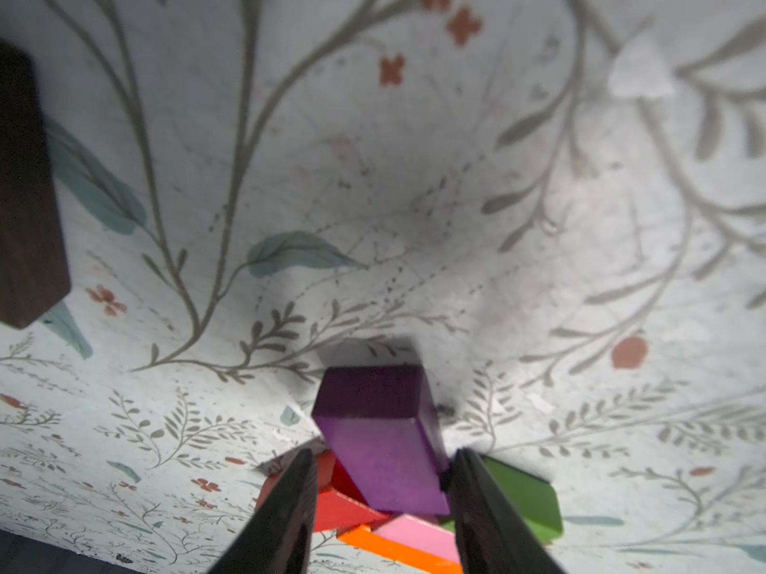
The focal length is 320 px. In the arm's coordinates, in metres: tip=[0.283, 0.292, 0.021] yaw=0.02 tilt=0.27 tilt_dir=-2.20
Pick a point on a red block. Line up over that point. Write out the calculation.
Red block: at (342, 508)
Going straight down, the gripper lands at: (392, 464)
Error right in the picture ~ -0.018 m
Error up in the picture ~ -0.036 m
Picture right, in the arm's axes = (cos(yaw), sin(yaw)) = (cos(0.02), sin(0.02)) = (1.000, 0.020)
Picture up, in the arm's axes = (-sin(yaw), cos(yaw)) = (-0.020, 1.000)
Move = error right * picture right + error up * picture up = -0.018 * (1.000, 0.020) + (-0.036) * (-0.020, 1.000) = (-0.017, -0.036) m
Target = tip + move = (0.283, 0.292) + (-0.017, -0.036) = (0.266, 0.256) m
Distance to move = sqrt((-0.017)**2 + (-0.036)**2) = 0.040 m
Already lined up (within 0.02 m)? 0.040 >= 0.02, so no
